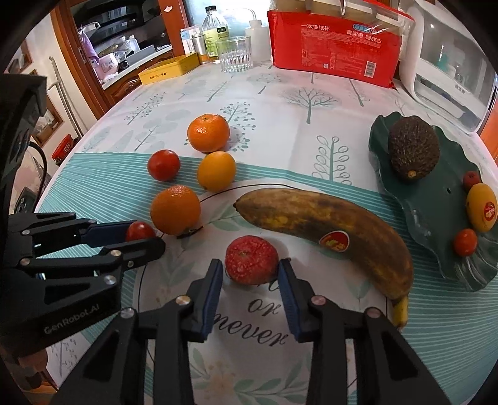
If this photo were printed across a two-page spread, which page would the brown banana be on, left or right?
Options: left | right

right

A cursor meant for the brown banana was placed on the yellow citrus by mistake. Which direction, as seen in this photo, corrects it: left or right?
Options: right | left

right

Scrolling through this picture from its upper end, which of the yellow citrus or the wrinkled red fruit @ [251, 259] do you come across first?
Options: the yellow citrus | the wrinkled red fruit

the yellow citrus

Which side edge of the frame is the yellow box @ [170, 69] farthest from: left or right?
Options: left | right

right

